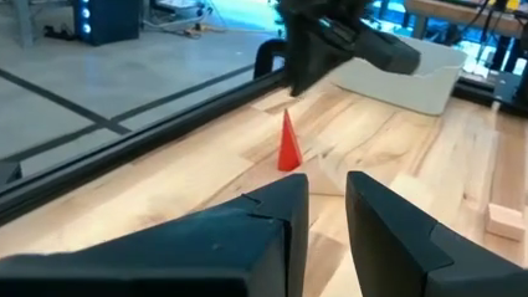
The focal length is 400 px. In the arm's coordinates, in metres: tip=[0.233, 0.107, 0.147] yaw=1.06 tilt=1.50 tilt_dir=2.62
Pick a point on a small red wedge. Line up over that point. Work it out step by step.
Small red wedge: at (287, 143)
Where the gripper would land: below the picture
Gap right in the picture: about 0.007 m
Gap up in the picture: about 0.296 m
Picture right, in the arm's axes = (cos(yaw), sin(yaw)) = (cos(1.06), sin(1.06)) = (0.489, 0.872)
Picture up, in the arm's axes = (-sin(yaw), cos(yaw)) = (-0.872, 0.489)
Move = gap right * picture right + gap up * picture up = 0.007 * (0.489, 0.872) + 0.296 * (-0.872, 0.489) = (-0.255, 0.151) m
Goal = tip + move = (0.233, 0.107) + (-0.255, 0.151) = (-0.022, 0.258) m
Length of the move = sqrt((-0.255)^2 + 0.151^2) = 0.296 m
Lined up to begin with (within 0.02 m)? 0.296 >= 0.02, so no
